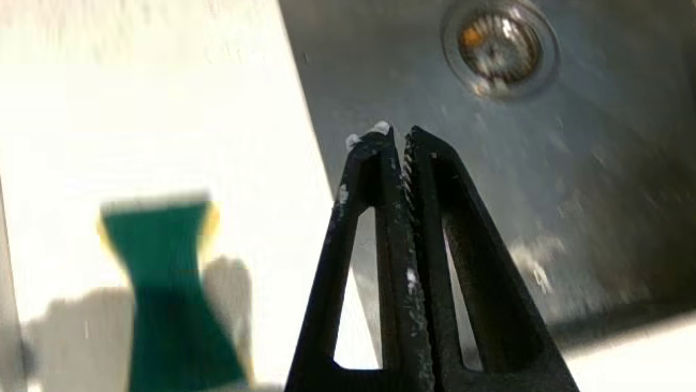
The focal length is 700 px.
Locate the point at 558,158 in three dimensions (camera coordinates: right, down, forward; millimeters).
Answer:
(195, -35, 647)

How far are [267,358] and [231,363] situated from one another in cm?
1.7

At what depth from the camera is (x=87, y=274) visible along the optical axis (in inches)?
12.73

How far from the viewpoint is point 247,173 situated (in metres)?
0.356

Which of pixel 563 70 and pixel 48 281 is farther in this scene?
pixel 563 70

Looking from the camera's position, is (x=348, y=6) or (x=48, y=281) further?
(x=348, y=6)

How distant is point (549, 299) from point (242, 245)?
1.107ft

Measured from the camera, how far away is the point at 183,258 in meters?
0.336

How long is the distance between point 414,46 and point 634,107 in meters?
0.225

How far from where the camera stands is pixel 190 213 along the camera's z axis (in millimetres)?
343

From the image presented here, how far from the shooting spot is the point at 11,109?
34.1 cm

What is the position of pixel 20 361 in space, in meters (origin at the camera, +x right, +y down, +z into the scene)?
(-0.141, 0.071, 0.298)

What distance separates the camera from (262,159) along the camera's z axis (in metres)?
0.360

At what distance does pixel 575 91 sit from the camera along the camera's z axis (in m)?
0.674

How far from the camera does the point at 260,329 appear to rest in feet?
1.087

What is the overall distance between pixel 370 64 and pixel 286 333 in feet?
1.188

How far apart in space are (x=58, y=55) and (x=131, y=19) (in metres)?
0.043

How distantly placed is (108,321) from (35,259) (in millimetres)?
44

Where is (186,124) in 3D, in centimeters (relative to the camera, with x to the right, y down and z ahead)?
(-8.4, -3.7, 35.8)

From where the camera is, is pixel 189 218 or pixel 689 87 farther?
pixel 689 87

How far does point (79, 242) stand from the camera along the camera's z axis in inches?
12.89
